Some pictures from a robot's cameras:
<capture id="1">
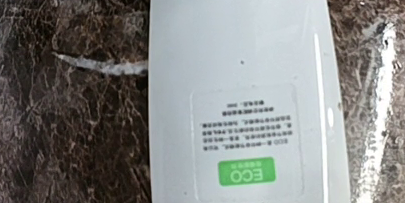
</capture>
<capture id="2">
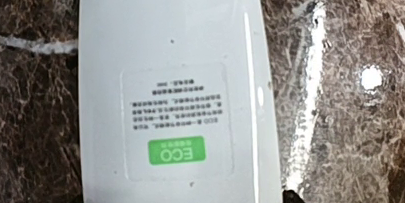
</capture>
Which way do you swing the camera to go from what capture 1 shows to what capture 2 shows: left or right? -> right
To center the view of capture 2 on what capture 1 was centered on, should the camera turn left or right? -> left
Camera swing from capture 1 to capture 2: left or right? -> right
